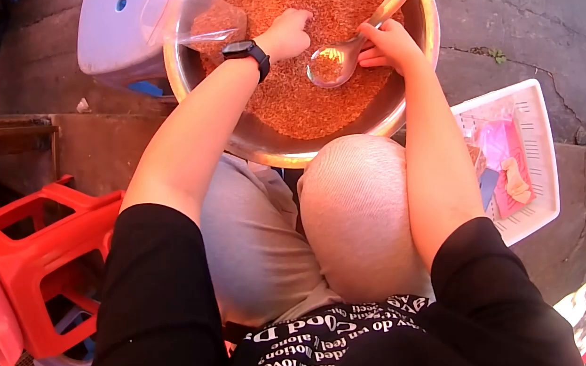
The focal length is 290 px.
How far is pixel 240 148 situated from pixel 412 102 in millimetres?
240

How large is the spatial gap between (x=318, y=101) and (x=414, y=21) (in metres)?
0.203

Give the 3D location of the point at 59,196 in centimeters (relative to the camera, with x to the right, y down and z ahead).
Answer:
(-61.6, 6.2, 57.8)

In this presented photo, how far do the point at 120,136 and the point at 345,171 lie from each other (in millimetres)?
684

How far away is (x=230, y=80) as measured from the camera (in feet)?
0.910

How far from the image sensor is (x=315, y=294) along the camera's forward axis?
15.56 inches

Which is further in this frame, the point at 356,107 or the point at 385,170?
the point at 356,107

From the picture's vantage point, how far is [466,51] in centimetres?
70.9

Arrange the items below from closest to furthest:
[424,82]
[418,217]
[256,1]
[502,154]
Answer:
[418,217]
[424,82]
[256,1]
[502,154]

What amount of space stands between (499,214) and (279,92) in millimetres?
643

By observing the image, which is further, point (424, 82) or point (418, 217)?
point (424, 82)

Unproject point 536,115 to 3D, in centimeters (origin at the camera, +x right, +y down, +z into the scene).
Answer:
(58.0, -14.2, 49.8)

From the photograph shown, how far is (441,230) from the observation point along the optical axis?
9.31 inches

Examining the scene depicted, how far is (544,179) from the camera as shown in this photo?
542mm

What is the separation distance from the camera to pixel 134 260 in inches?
6.92

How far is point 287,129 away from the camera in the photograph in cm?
46.3

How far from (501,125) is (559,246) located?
0.537m

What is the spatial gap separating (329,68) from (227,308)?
386 mm

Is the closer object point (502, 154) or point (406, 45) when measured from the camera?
point (406, 45)

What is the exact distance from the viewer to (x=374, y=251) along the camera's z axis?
27.7cm

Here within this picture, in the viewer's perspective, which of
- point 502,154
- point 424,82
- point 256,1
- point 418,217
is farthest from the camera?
point 502,154

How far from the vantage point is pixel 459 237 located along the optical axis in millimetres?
215

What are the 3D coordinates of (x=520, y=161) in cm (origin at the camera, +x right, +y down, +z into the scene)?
(59.5, -3.5, 58.6)
